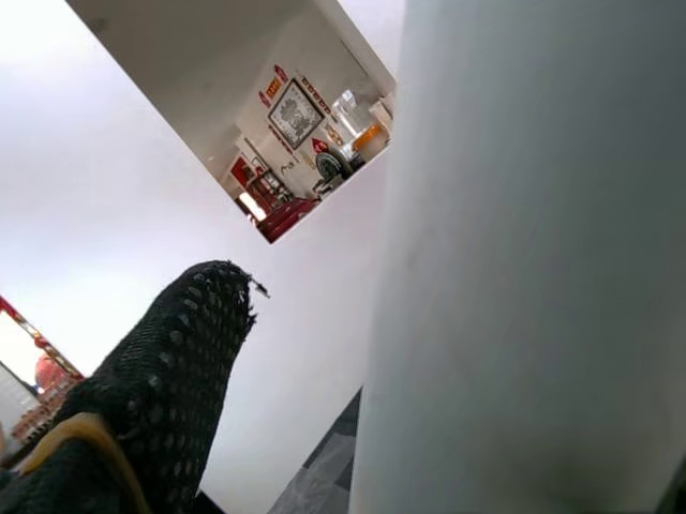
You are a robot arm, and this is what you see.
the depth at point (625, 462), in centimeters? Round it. Roughly 7 cm.
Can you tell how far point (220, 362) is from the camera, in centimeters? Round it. Roughly 8 cm.
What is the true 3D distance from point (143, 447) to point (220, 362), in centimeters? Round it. Roughly 2 cm.
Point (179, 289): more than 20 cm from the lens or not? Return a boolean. False
